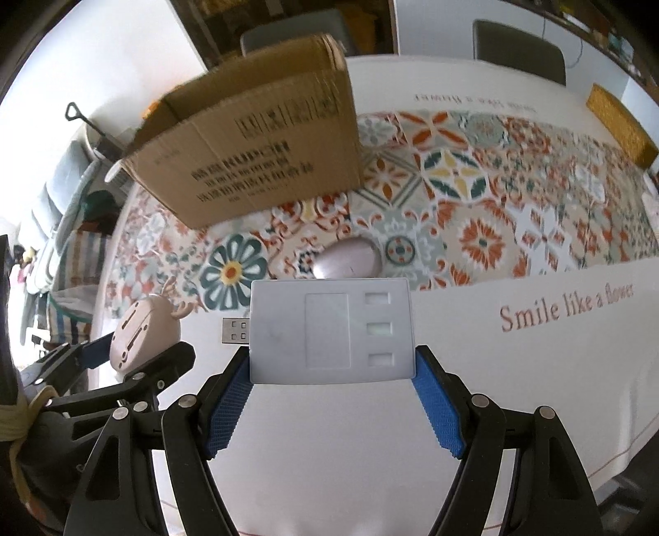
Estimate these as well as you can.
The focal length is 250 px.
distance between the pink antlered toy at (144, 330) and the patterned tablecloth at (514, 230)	13.4 in
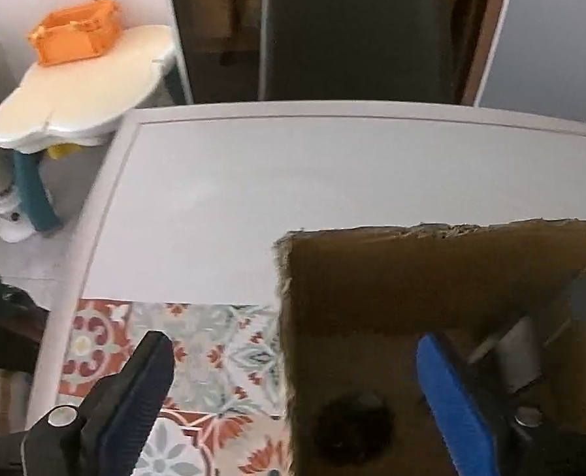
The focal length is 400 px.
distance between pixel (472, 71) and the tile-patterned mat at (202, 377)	42.7 in
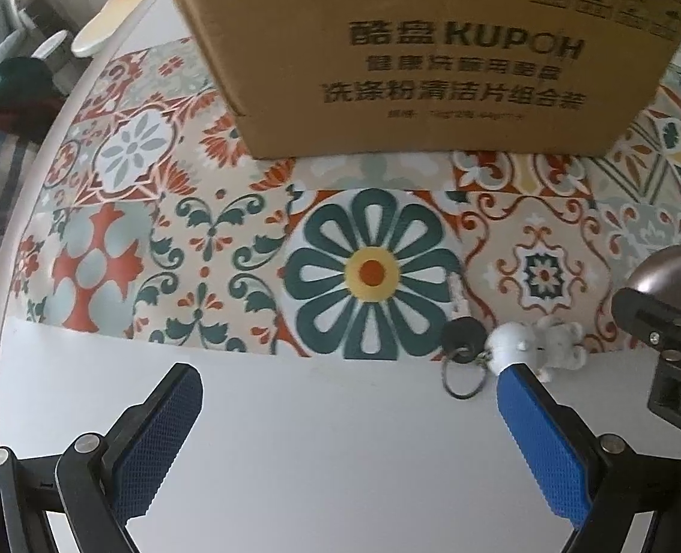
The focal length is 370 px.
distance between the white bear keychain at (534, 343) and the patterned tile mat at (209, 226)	7.0 in
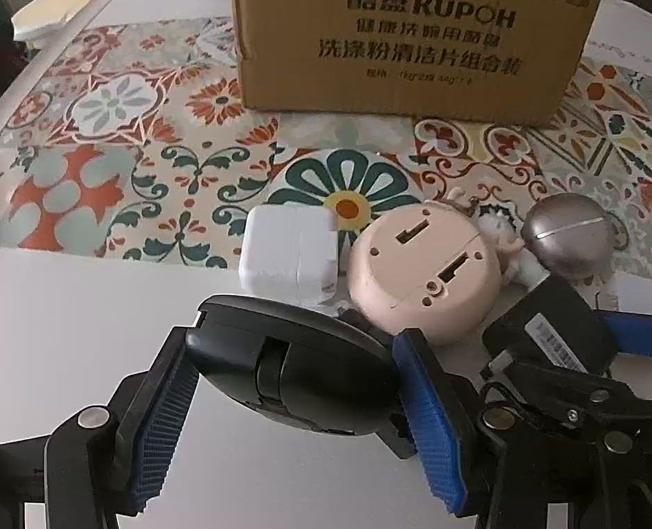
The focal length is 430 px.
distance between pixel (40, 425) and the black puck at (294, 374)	6.2 in
